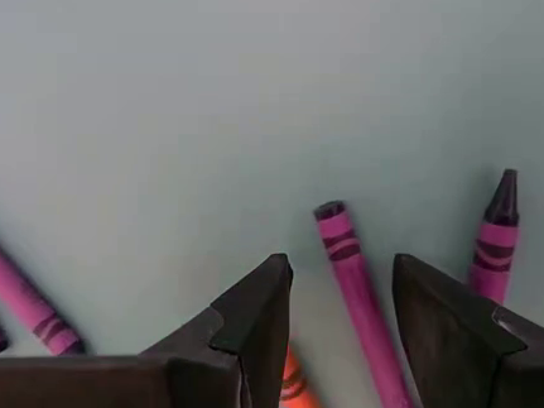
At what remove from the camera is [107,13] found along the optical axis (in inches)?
4.37

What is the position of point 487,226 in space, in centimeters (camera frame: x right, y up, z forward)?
(5.2, -0.6, 9.5)

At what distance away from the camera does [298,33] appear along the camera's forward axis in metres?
0.101

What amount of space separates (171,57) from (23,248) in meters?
0.075

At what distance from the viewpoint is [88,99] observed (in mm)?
117

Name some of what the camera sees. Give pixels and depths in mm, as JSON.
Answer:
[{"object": "pink crayon", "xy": [352, 287], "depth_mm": 107}, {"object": "purple-pink crayon", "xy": [495, 245], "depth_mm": 94}]

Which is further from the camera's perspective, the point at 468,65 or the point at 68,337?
the point at 68,337

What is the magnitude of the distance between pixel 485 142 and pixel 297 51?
0.051 m

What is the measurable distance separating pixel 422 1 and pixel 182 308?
0.104 metres

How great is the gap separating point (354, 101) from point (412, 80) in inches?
0.58

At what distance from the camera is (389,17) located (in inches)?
3.76

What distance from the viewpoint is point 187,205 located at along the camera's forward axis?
116mm

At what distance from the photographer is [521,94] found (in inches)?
3.62

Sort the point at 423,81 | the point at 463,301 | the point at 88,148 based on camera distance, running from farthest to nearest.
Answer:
the point at 88,148
the point at 423,81
the point at 463,301

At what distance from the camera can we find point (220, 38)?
10.5 centimetres

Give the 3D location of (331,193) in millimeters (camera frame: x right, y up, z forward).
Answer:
(16, 3, 106)

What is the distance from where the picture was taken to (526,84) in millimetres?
91

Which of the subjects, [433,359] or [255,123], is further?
[255,123]
